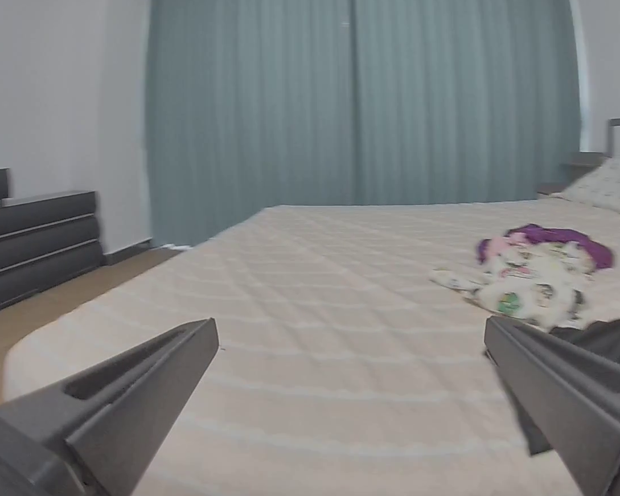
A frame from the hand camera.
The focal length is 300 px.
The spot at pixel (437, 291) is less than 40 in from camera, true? Yes
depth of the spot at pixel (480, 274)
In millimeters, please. 574 mm
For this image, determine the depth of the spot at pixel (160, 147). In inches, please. 84.7 in
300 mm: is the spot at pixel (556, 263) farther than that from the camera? Yes
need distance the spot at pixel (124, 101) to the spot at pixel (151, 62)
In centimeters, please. 40.5 cm
